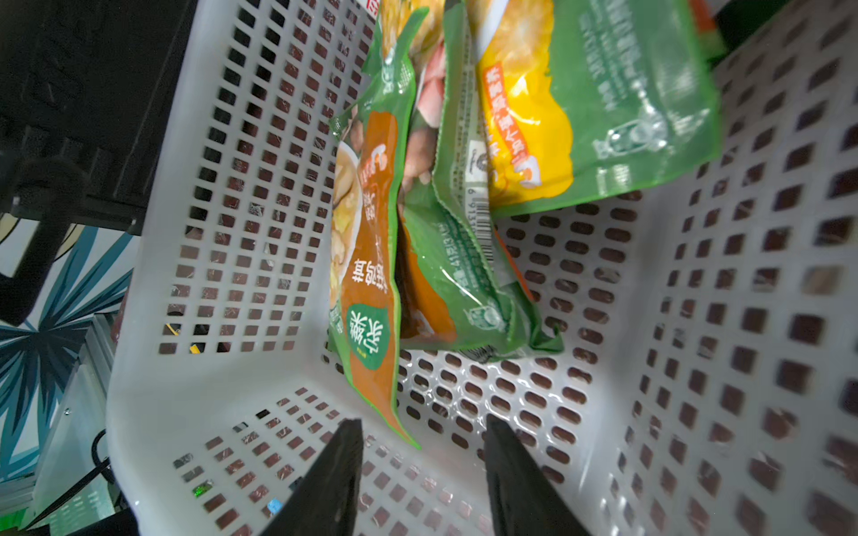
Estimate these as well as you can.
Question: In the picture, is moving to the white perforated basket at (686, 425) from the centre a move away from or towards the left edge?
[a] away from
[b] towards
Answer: a

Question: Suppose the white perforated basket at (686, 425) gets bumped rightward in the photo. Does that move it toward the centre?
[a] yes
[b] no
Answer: b

